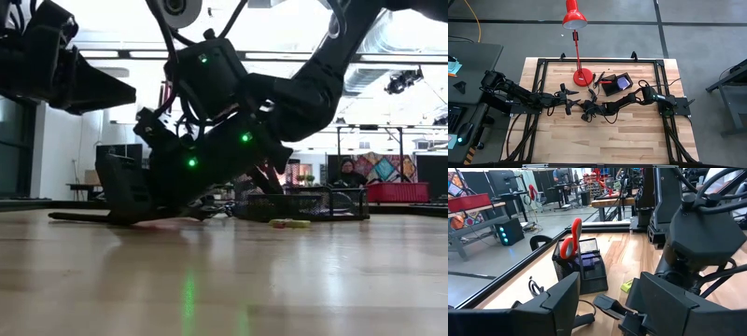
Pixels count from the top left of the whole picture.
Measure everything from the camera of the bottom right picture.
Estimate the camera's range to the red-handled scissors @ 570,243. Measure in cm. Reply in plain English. 27.1 centimeters or so.
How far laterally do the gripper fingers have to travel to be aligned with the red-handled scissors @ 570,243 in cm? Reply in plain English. Approximately 6.0 centimeters to the left.
